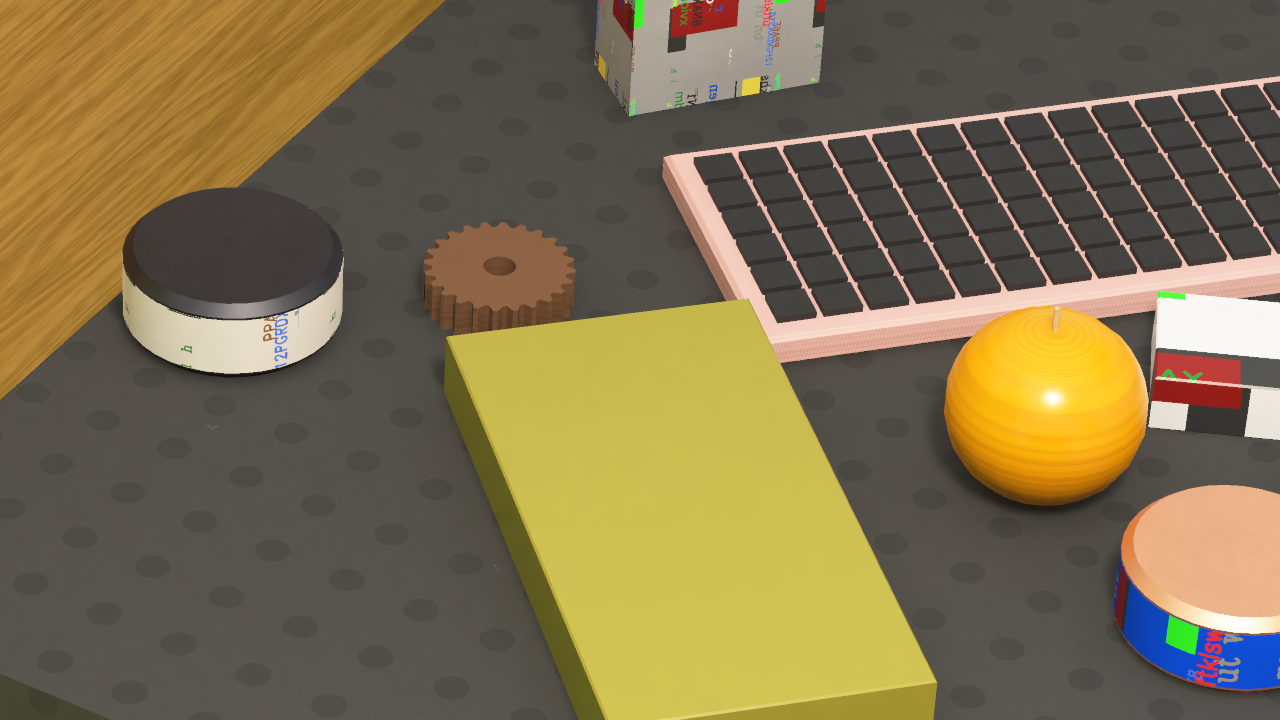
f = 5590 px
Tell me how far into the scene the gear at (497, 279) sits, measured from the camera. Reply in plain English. Estimated at 2.17 meters.
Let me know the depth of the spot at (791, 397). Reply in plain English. I'd say 2.10 meters.
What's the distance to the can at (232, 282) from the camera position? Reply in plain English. It's 2.13 meters away.
